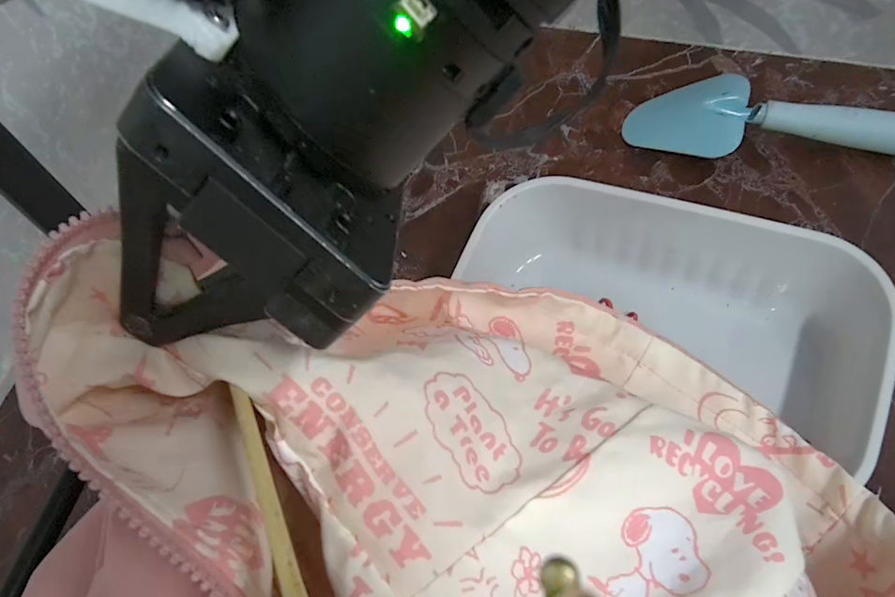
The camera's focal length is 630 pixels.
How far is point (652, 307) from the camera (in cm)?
43.7
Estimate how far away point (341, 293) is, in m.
0.15
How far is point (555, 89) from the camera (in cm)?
53.8
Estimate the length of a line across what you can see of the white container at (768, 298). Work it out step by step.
Real size ~ 24.1 cm
Opposite edges: (511, 189), (893, 383)
Apparent size = sqrt((893 - 511)**2 + (383 - 189)**2) = 428 px
